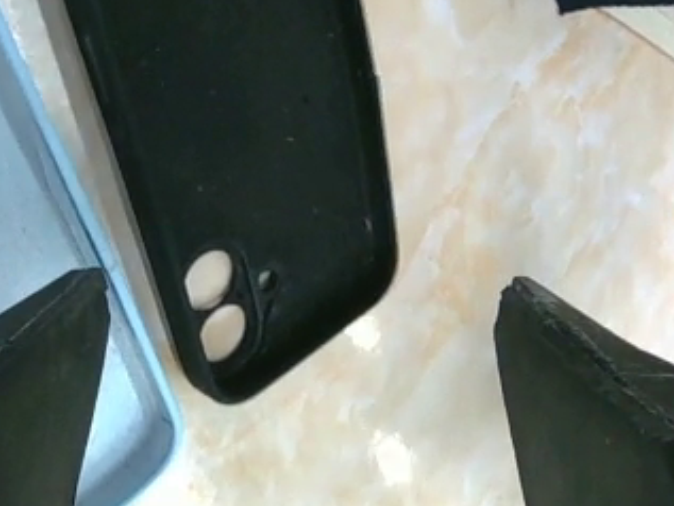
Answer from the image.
Q1. How far is the surface at (326, 358) from me, looking through this camera in centimeters? Digits only.
A1. 26.0

Q2. is the surface at (553, 468) closer than 8.6 cm to the camera
A2. no

Q3. Next, the distance between the surface at (302, 158) and the surface at (1, 504). Answer in centimeters. Digits only.
A3. 14.0

